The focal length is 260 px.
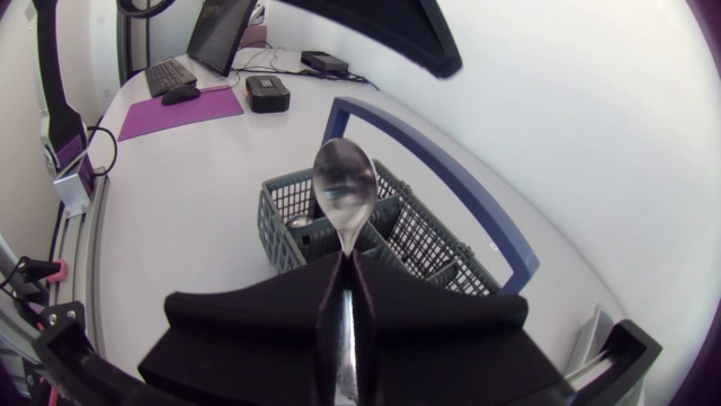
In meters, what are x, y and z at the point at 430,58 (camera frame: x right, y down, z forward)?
(0.029, -0.048, 0.081)

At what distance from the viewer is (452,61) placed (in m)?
0.08

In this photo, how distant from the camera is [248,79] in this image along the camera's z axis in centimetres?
66.4

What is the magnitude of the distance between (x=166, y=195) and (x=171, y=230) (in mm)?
81

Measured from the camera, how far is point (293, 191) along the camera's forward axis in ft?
0.92

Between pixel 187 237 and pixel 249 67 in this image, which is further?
pixel 249 67

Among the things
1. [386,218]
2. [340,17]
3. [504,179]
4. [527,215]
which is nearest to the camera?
[340,17]

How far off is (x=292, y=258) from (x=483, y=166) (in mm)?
628

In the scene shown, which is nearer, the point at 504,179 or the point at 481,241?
the point at 481,241

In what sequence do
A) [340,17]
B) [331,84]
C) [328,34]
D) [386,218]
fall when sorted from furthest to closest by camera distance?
[328,34], [331,84], [386,218], [340,17]

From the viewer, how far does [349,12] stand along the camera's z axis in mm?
70

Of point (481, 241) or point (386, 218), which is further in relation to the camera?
point (481, 241)

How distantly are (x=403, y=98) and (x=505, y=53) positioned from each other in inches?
16.26

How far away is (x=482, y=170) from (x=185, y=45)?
9.574ft

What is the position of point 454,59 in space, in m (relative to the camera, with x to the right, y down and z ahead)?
(0.039, -0.049, 0.081)

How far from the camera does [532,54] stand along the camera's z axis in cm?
45.8

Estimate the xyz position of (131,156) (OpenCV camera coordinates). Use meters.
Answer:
(-0.467, -0.073, 0.395)

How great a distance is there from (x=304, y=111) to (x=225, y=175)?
1.086 ft

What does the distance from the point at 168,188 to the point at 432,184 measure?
1.674 ft

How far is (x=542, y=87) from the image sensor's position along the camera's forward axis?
0.47 meters

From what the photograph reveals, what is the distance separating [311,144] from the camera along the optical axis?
54.4 cm

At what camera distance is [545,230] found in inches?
19.20

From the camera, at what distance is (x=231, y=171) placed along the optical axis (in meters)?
0.43
